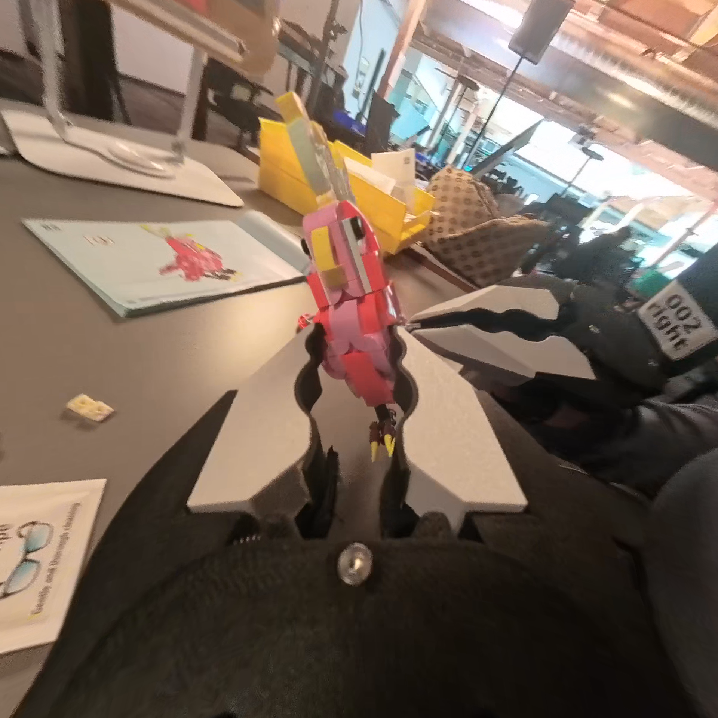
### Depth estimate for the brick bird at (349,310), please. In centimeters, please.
approx. 13 cm

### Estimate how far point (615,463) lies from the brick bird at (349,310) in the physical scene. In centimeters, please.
approx. 27 cm

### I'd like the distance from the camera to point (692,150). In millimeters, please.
approx. 4178 mm

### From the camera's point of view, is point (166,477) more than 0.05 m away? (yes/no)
yes

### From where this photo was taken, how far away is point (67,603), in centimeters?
approx. 10 cm

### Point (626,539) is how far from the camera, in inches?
approx. 12 in

